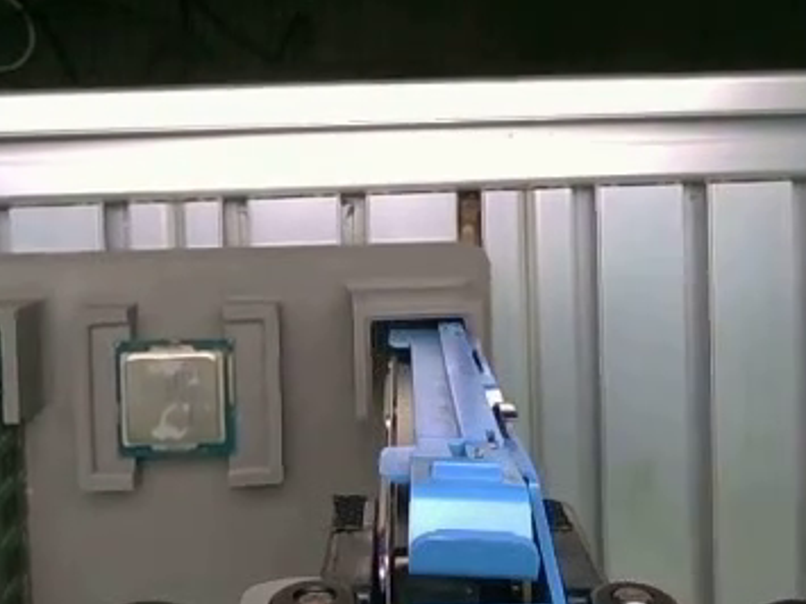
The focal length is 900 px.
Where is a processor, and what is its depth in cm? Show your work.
Position in the image: (175, 396)
Opposite edges: (117, 401), (235, 397)
Apparent span = √((235 - 117)² + (401 - 397)²) = 118 px
Real span ≈ 3.7 cm
Depth = focal length · real span / apparent span = 900 · 3.7 / 118 = 28.2 cm
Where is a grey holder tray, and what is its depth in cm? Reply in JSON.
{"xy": [278, 527], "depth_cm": 29.7}
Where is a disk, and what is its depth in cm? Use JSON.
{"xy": [448, 391], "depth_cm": 19.4}
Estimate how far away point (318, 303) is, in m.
0.30
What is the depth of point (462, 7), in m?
1.14
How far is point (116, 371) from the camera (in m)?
0.28
